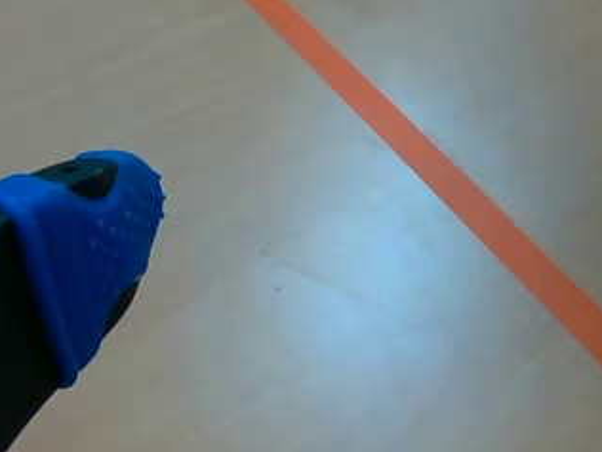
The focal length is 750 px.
> please estimate depth for the spot at (16, 65)
Use a full sentence.
The camera is separated from the spot at (16, 65) by 17.0 in.
> From where the camera is, is the spot at (136, 252) the more distant one compared to the spot at (330, 428)? Yes or no?
no
> Please verify whether the lens is less than 30 in from the spot at (437, 52). Yes or no?
yes
> Work out whether the spot at (467, 443) or the spot at (199, 103) is the more distant one. Use a full sentence.
Of the spot at (467, 443) and the spot at (199, 103), the more distant from the viewpoint is the spot at (199, 103).
